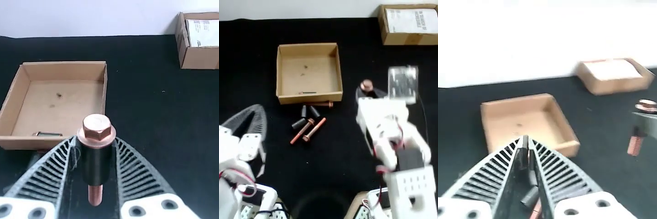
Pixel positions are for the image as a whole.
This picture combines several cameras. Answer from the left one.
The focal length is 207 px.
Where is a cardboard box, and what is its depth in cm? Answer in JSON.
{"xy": [65, 112], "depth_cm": 36.8}
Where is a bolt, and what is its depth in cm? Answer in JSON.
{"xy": [97, 128], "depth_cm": 11.3}
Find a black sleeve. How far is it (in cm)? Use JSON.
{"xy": [95, 167], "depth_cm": 12.4}
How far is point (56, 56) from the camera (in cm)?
47.3
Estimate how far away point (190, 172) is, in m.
0.28
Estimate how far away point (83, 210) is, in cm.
27.1
